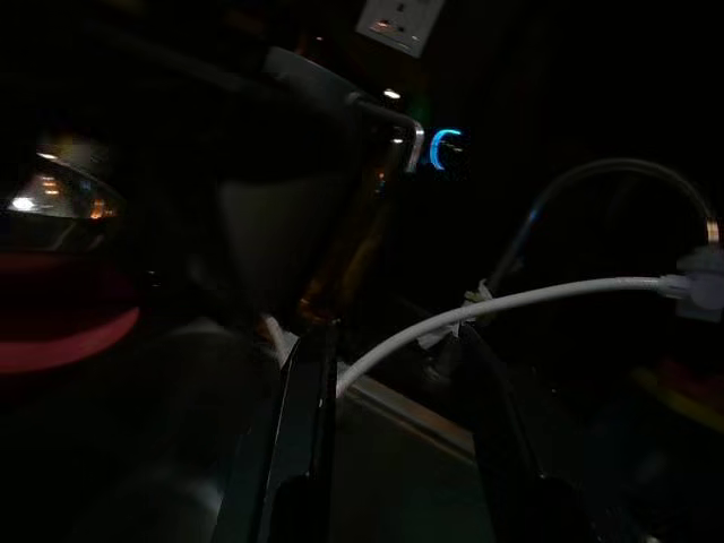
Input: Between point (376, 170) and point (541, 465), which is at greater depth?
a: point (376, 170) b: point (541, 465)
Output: a
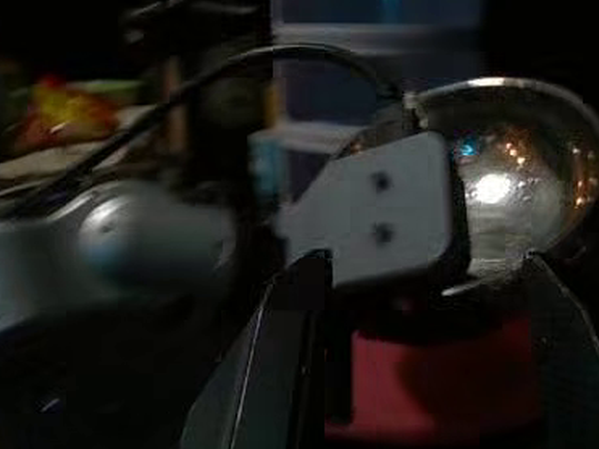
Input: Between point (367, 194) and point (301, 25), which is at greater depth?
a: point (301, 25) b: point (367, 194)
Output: a
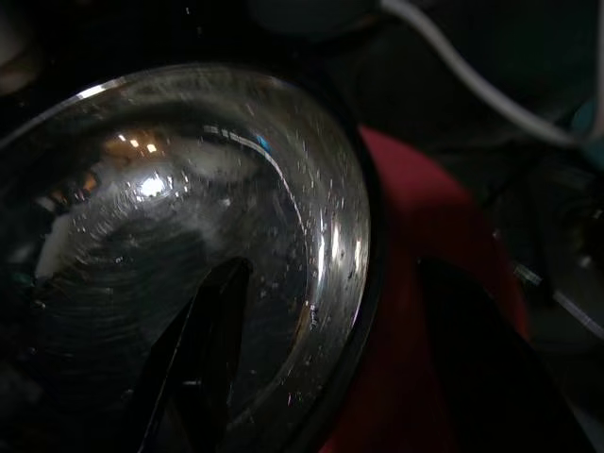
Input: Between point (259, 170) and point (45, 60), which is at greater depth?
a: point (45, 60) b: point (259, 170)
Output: a
